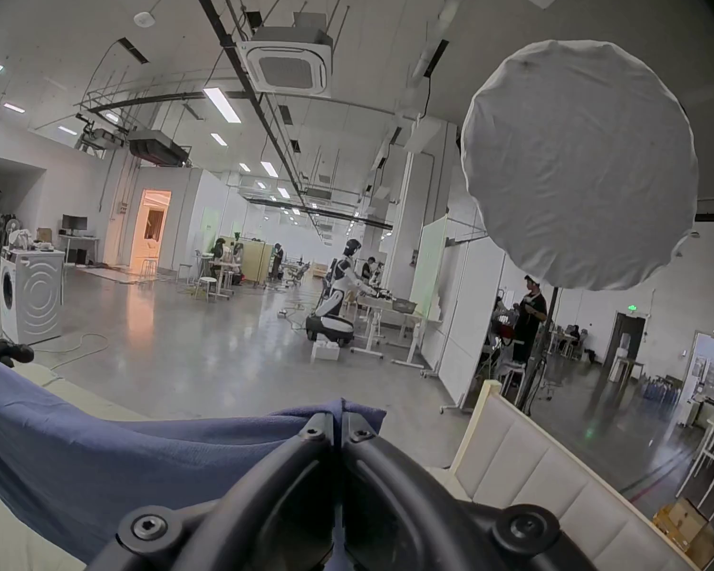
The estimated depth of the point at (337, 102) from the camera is 5.18 metres.
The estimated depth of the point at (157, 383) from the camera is 1.69 metres.
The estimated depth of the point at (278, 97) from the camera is 5.15 metres.
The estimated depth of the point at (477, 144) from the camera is 0.69 metres.
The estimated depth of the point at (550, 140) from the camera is 0.56 metres.
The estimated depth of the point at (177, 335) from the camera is 2.80 metres.
